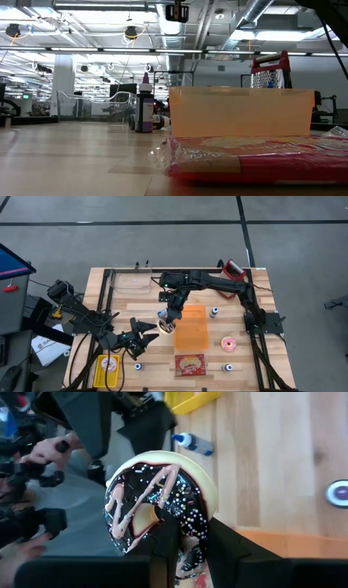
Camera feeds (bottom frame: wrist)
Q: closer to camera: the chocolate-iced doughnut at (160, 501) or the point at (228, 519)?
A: the chocolate-iced doughnut at (160, 501)
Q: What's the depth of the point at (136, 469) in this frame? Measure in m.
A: roughly 0.099 m
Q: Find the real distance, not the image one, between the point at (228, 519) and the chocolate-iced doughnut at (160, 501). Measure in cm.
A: roughly 32.2 cm
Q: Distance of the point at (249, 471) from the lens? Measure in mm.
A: roughly 360 mm
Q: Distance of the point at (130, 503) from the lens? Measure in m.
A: roughly 0.102 m
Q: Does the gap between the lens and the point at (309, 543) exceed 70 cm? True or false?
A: false
